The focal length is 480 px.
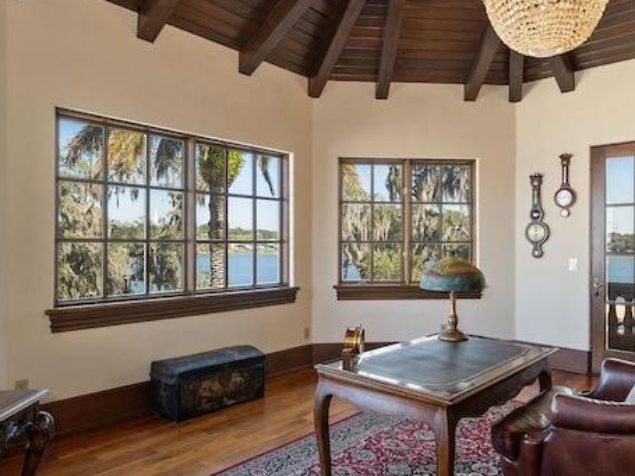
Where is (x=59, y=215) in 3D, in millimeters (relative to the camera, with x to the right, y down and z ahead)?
(-1774, -154, 3505)

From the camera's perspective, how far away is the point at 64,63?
3.44 metres

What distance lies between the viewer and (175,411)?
3.58m

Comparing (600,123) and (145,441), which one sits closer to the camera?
(145,441)

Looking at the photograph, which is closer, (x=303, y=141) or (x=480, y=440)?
(x=480, y=440)

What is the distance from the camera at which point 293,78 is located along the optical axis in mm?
4914

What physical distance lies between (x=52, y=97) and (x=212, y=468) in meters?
2.61

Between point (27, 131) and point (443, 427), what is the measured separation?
310 cm

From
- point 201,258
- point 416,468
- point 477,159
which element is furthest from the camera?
point 477,159

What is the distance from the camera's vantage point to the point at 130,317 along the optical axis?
3.75m

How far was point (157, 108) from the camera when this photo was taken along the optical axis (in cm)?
391

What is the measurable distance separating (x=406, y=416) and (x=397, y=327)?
3.11 metres

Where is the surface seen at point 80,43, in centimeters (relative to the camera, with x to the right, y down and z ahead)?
(-164, -135, 351)

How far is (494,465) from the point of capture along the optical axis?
2.75 meters

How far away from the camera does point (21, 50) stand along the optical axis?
3245 mm

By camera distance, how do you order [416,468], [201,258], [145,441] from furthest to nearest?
[201,258]
[145,441]
[416,468]

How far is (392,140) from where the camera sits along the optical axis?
16.6ft

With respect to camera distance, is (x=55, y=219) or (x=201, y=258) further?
(x=201, y=258)

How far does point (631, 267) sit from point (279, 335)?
137 inches

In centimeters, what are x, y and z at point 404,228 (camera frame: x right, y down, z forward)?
(95, -11, 512)

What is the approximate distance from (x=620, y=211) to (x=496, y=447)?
136 inches

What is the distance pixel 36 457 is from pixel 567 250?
4610 mm

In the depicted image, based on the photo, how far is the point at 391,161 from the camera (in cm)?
511
